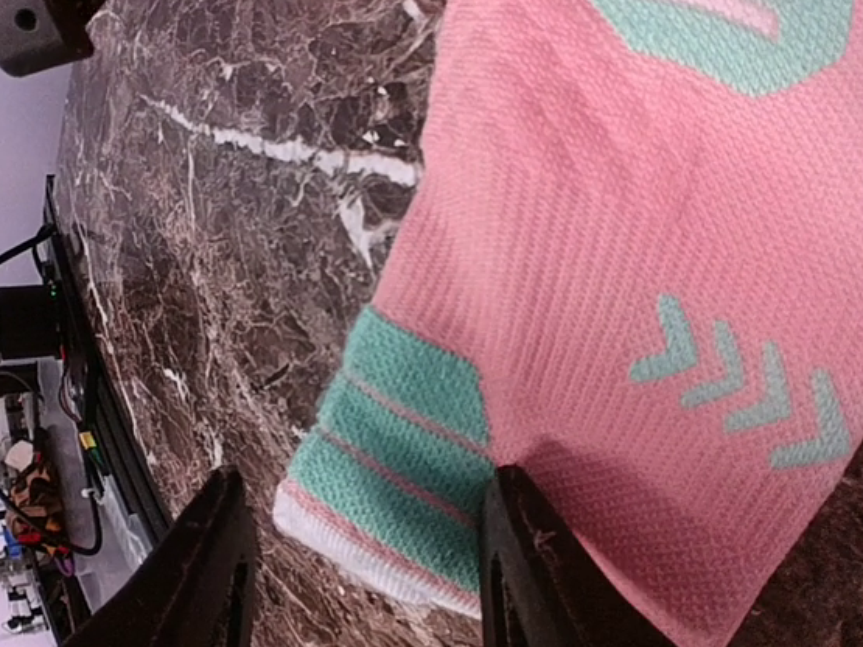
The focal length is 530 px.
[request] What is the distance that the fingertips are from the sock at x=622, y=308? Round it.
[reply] about 0.05 m
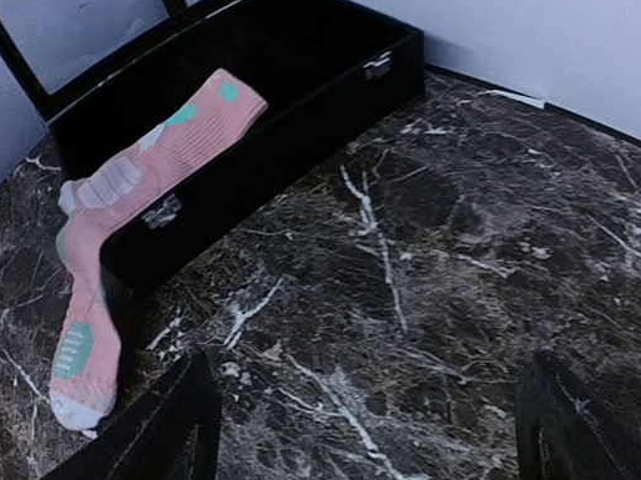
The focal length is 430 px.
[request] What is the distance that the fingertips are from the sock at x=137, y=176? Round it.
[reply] about 0.32 m
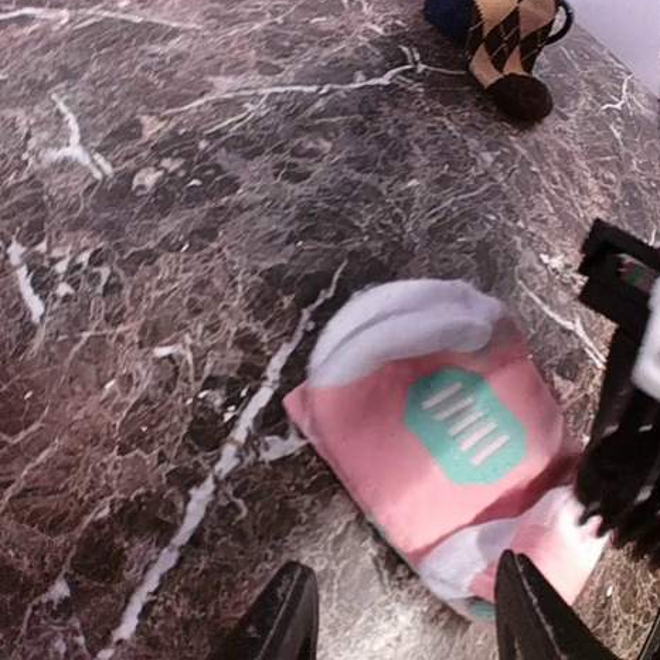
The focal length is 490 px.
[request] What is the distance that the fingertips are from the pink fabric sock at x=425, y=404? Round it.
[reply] about 0.09 m
